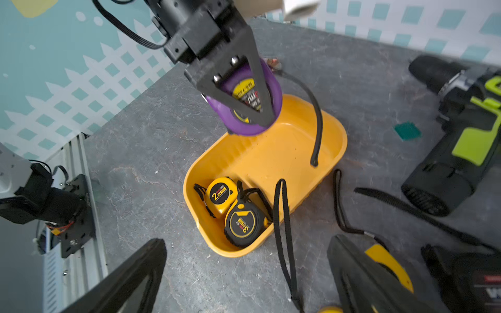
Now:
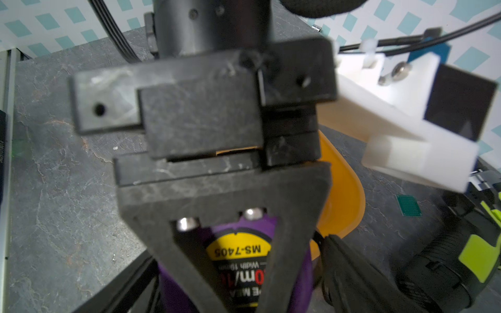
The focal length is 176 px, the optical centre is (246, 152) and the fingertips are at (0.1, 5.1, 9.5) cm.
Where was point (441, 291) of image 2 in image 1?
[439, 184]
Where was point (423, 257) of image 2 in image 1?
[421, 165]
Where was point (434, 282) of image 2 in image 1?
[431, 179]
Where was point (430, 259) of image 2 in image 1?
[426, 163]
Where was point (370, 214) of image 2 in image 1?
[370, 150]
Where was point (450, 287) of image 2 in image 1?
[445, 178]
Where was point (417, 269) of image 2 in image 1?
[416, 175]
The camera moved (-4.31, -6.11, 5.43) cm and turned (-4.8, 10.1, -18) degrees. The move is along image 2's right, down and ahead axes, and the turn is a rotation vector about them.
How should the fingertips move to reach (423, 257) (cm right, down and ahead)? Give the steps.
Same point in image 1: (421, 165)
Lens distortion: small, but non-square pixels can throw off triangulation
Depth by eye ≈ 21.2 cm
Right of the camera ≈ 21.4 cm
Down from the camera ≈ 11.9 cm
From the fingertips = (right, down, depth) - fingertips = (21.4, 11.9, 21.2) - (0.1, 5.1, 9.5) = (21.3, 6.8, 11.7) cm
Between the fingers? no
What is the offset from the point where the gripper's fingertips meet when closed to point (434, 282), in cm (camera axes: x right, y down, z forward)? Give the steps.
Same point in image 1: (431, 179)
Lens distortion: small, but non-square pixels can throw off triangulation
Depth by eye ≈ 19.0 cm
Right of the camera ≈ 20.4 cm
Down from the camera ≈ 13.2 cm
From the fingertips = (right, down, depth) - fingertips = (20.4, 13.2, 19.0) - (0.1, 5.1, 9.5) = (20.3, 8.1, 9.5) cm
Between the fingers? no
